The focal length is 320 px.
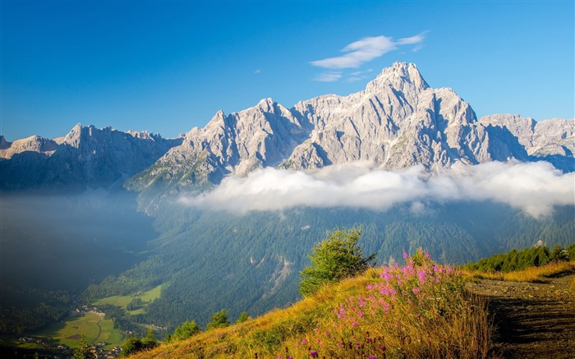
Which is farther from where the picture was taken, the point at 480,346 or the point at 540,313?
the point at 540,313

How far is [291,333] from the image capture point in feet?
37.4

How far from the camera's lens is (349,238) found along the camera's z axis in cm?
3091

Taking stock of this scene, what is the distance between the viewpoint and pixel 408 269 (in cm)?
979

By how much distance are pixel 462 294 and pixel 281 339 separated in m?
6.05

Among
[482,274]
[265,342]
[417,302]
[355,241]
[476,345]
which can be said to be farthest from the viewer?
[355,241]

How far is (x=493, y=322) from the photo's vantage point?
836cm

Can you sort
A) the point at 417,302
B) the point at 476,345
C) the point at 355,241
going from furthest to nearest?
the point at 355,241 > the point at 417,302 > the point at 476,345

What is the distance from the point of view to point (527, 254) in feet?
98.3

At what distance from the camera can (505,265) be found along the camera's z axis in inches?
1101

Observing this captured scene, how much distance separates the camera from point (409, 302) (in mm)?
8094

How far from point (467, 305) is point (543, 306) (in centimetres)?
459

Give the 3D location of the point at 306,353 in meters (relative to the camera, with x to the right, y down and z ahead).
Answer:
(0.40, 3.60, 6.67)

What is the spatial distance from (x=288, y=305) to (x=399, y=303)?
9.98 m

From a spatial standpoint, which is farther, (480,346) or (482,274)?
(482,274)

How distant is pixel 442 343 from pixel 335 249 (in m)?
24.1

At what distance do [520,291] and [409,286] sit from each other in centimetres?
791

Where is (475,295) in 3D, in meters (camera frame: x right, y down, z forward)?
(5.53, 3.41, 9.52)

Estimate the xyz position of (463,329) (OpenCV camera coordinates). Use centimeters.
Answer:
(351, 299, 644)

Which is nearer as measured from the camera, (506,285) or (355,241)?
(506,285)

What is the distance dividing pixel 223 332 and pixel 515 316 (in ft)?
41.4

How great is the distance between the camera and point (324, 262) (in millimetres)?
28703

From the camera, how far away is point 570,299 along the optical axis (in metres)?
11.3
